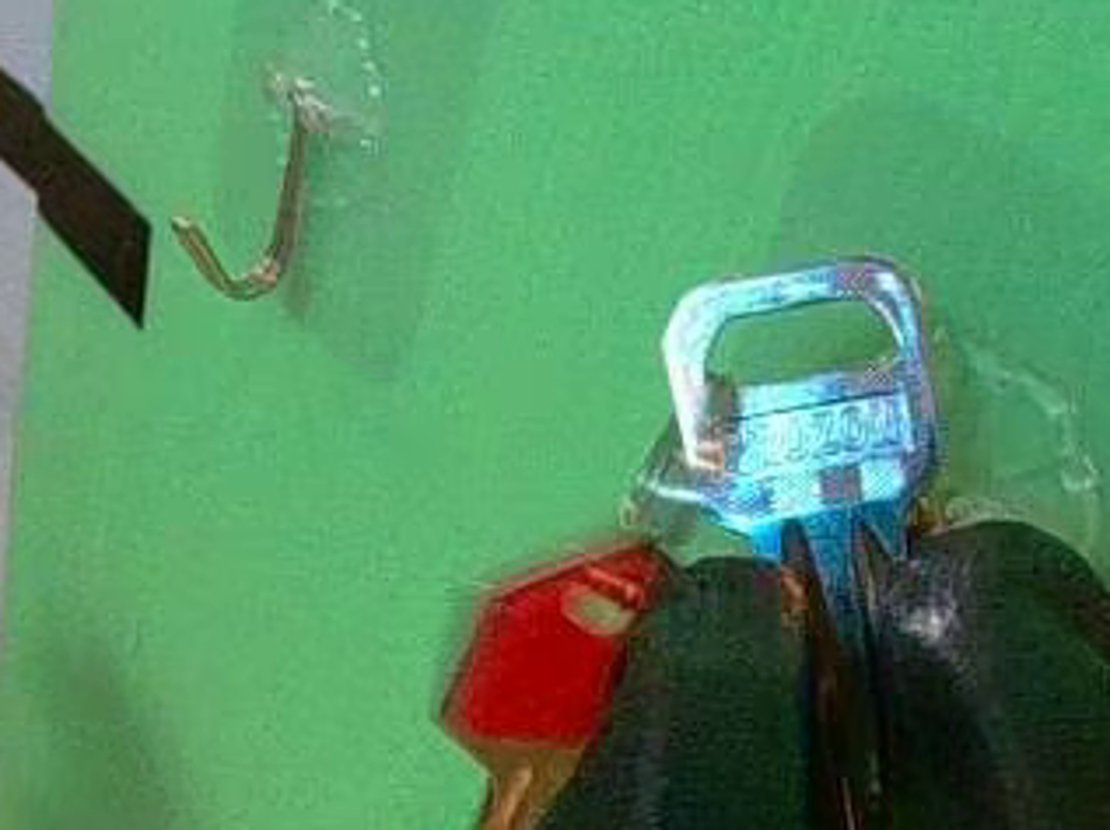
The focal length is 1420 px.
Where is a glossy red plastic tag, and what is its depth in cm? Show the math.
Position in the image: (547, 667)
Edges: (501, 755), (587, 555)
Apparent size = sqrt((587 - 501)^2 + (755 - 555)^2) = 218 px
True size: about 1.8 cm
Depth = focal length * true size / apparent size = 1420 * 1.8 / 218 = 11.7 cm
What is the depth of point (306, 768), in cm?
19.9
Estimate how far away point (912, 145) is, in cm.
11.5
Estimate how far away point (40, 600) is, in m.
0.273
